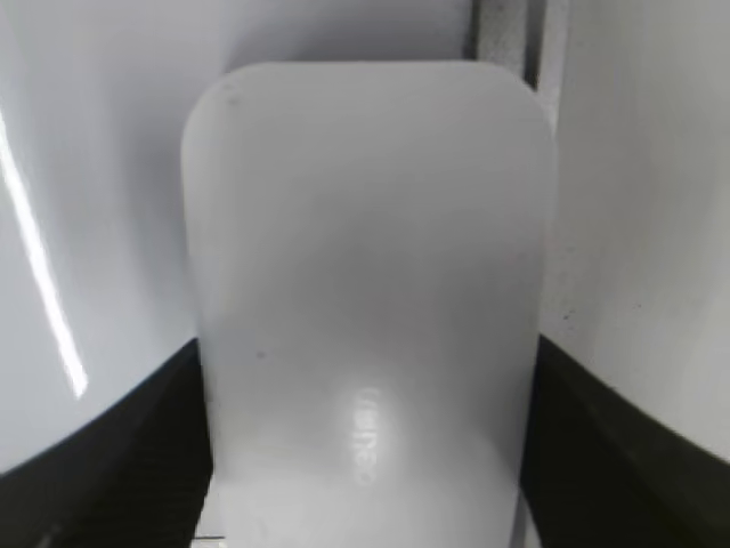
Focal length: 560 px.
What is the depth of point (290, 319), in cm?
9.6
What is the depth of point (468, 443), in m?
0.104
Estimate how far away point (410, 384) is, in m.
0.100
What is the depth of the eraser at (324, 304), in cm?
9.6
